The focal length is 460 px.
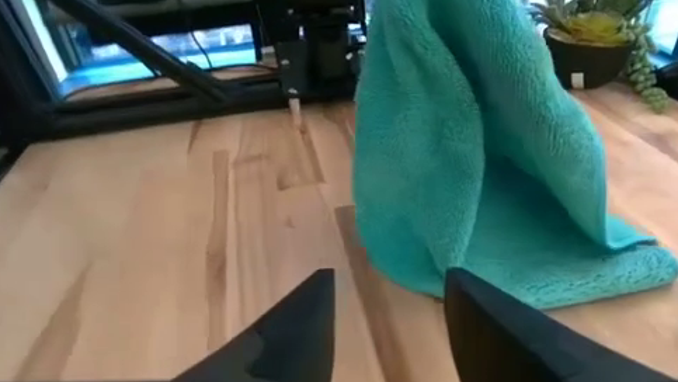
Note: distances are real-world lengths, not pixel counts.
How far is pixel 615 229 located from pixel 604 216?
43 mm

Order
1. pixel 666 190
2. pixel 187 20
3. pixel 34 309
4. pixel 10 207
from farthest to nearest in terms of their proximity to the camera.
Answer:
pixel 187 20 → pixel 10 207 → pixel 666 190 → pixel 34 309

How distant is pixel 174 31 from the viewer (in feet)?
2.73

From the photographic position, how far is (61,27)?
58.2 centimetres

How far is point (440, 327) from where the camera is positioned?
26.9 centimetres

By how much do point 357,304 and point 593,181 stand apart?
0.523ft

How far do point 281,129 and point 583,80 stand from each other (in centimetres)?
35.7

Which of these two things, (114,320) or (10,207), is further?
(10,207)

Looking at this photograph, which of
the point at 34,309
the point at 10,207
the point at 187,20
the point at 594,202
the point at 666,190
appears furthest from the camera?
the point at 187,20

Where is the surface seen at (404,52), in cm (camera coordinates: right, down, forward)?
(3.5, -7.2, 24.0)

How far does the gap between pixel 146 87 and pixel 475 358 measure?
64.0 centimetres

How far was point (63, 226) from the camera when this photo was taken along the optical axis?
0.39 metres

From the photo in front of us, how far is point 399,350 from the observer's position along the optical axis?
258mm

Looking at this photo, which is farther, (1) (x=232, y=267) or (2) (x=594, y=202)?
(1) (x=232, y=267)

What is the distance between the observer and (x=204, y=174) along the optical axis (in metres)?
0.44

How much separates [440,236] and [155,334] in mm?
186

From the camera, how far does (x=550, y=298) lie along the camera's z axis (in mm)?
273

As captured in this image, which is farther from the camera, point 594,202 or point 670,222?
point 670,222

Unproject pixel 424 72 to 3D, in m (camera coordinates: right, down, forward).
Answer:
(0.045, -0.062, 0.241)

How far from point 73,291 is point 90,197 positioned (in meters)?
0.13

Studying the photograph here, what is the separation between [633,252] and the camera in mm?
293

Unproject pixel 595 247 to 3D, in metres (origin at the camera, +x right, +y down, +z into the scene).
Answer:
(0.173, 0.038, 0.300)

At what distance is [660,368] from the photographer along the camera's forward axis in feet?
0.77
